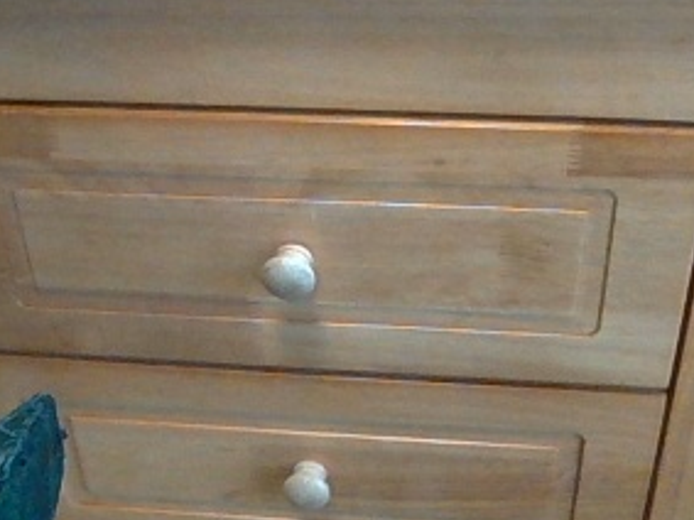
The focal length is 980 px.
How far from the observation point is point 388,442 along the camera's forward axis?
53.4 centimetres

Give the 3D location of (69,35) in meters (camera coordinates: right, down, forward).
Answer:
(-0.119, -0.097, 0.416)

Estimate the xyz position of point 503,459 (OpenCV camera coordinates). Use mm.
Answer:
(85, 107, 531)

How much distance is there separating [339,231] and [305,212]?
0.061 feet

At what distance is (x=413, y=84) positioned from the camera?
41.0 centimetres

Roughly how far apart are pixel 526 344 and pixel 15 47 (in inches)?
10.79

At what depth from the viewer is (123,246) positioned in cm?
47.9

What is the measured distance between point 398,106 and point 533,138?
0.059 meters

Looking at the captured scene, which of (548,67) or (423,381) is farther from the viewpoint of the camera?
(423,381)

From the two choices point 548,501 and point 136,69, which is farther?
point 548,501

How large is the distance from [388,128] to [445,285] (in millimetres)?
87

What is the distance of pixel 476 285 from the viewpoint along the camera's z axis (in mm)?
464

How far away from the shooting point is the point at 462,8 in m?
0.386

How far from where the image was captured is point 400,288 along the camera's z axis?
47.1 cm

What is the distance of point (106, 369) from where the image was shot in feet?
1.733

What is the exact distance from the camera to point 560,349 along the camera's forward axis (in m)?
0.481

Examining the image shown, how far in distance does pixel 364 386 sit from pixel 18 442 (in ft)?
1.400

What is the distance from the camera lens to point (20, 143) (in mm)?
451

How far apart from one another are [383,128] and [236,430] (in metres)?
0.207

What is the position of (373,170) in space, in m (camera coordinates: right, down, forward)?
(0.012, -0.040, 0.435)

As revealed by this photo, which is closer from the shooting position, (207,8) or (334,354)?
(207,8)
